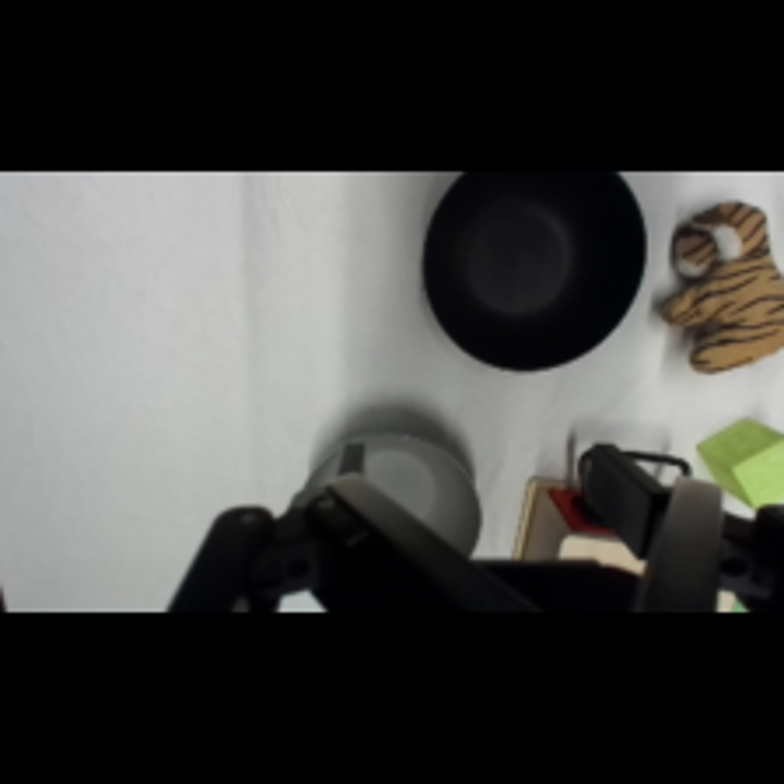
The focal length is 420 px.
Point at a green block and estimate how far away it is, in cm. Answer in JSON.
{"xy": [747, 460], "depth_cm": 38.8}
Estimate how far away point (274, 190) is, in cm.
39.9
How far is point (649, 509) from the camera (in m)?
0.11
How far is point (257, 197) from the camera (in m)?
0.40
